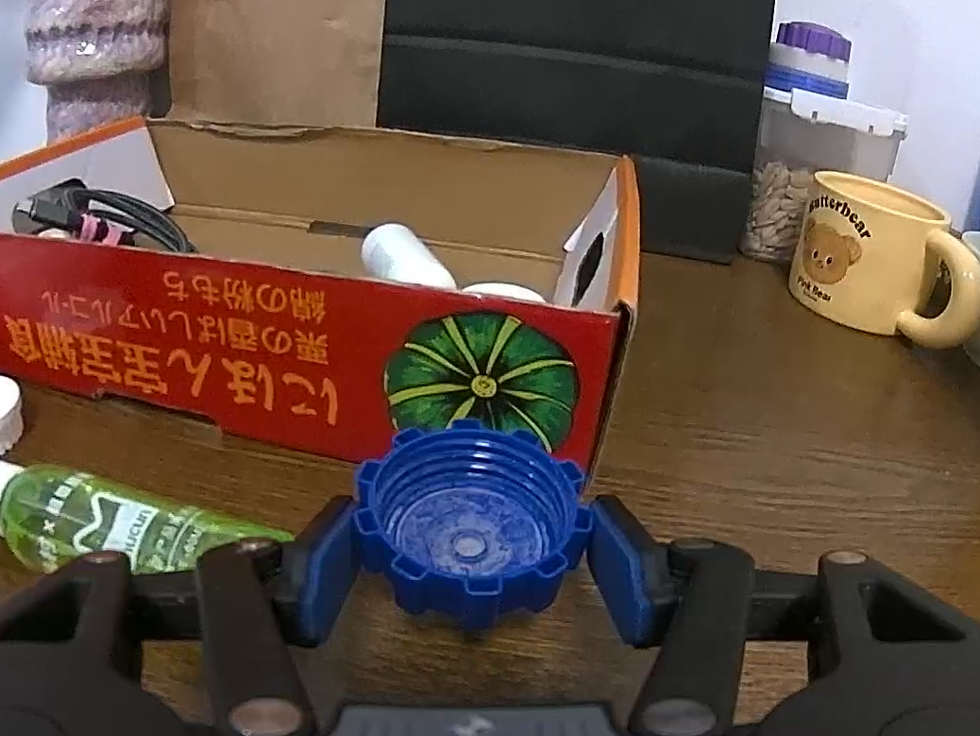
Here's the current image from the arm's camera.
How far off is the yellow mug @ column 875, row 246 from whoever took this picture?
About 14.2 in from the camera.
Can I get the width of the blue lid @ column 476, row 527?
1.8 in, roughly.
